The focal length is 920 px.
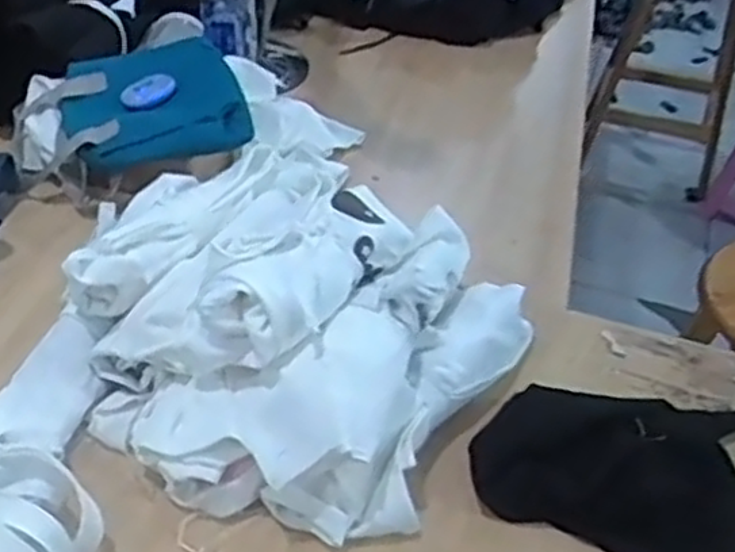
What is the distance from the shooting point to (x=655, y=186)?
2.278 m

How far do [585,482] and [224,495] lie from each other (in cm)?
27.1

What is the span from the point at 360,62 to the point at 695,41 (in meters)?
1.664

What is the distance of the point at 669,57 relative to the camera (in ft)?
8.721

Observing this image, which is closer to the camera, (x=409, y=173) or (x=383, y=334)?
(x=383, y=334)

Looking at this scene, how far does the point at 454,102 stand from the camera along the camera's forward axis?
1329 mm

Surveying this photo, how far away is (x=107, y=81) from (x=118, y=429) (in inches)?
17.43

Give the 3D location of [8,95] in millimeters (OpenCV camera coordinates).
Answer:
(-485, -245, 1213)

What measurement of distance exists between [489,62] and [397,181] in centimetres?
26.6

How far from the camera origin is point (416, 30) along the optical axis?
4.502 feet

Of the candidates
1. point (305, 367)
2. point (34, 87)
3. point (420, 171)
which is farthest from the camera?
point (420, 171)

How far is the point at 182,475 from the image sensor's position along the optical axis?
664mm

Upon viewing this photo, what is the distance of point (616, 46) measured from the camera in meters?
2.572

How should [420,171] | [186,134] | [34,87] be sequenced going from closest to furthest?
[186,134], [34,87], [420,171]

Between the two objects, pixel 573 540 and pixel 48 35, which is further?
pixel 48 35

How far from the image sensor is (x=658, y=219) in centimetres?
218.3

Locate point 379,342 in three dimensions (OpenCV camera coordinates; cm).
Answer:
(0.9, 5.0, 68.6)

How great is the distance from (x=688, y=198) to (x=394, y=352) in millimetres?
1717

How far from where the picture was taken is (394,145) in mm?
1183

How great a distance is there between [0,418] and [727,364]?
2.047ft

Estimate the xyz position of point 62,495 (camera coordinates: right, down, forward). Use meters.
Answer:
(-0.217, 0.157, 0.635)

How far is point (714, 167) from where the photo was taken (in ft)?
7.106

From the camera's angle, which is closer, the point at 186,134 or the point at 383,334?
the point at 383,334
